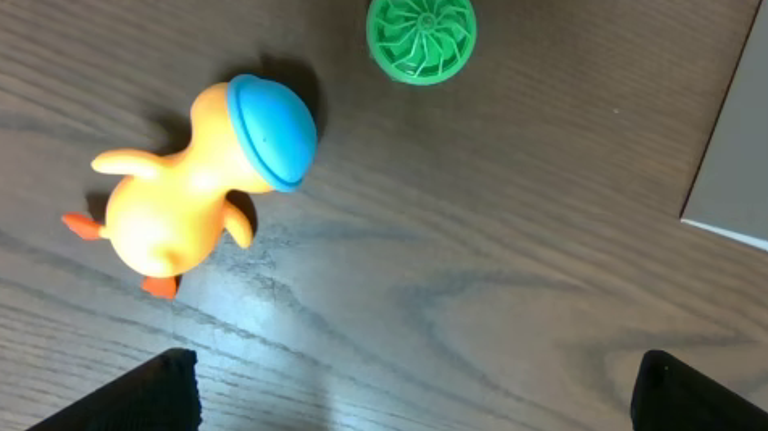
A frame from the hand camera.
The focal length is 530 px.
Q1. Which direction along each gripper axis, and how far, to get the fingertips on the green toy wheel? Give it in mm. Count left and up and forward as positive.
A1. [-7, 37, 178]

